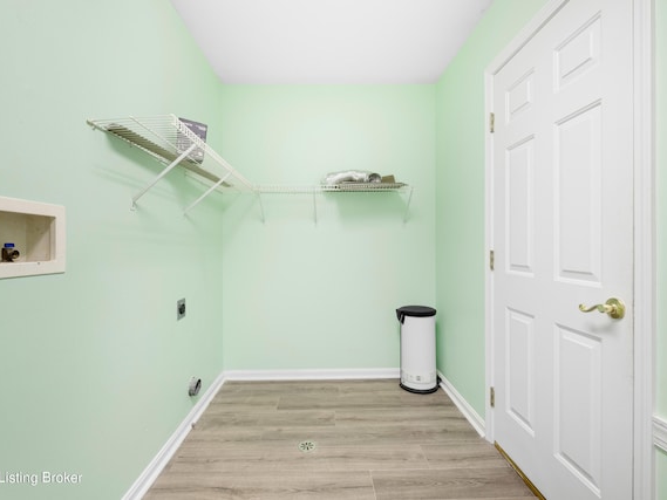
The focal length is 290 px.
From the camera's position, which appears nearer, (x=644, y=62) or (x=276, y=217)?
(x=644, y=62)

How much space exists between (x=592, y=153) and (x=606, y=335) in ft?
2.17

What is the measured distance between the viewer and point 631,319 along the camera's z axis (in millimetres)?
967

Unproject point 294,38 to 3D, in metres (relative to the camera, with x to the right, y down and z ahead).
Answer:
(-0.27, -1.43, 1.94)

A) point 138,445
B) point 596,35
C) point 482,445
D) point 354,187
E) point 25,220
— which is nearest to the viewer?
point 25,220

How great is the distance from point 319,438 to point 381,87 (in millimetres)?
2709

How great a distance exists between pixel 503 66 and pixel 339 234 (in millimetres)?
1536

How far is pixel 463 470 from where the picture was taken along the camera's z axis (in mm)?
1518

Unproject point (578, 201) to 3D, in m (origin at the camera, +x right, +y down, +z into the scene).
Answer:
(0.96, -0.19, 1.16)

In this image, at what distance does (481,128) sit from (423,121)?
2.68 feet

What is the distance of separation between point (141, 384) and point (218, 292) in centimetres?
108

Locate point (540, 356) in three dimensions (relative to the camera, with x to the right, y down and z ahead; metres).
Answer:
(0.96, 0.49, 1.36)

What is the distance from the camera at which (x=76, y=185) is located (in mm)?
966

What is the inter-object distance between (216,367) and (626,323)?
2460mm

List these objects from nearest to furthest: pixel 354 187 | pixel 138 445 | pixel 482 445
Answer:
pixel 138 445
pixel 482 445
pixel 354 187

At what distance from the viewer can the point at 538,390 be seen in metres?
1.37

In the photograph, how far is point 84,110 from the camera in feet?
3.27

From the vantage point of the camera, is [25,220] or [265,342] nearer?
[25,220]

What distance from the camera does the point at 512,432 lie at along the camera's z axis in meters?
1.55

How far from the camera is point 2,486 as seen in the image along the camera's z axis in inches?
29.3

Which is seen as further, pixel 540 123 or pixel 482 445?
pixel 482 445

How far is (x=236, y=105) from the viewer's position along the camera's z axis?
2470 mm

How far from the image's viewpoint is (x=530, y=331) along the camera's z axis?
4.69 feet
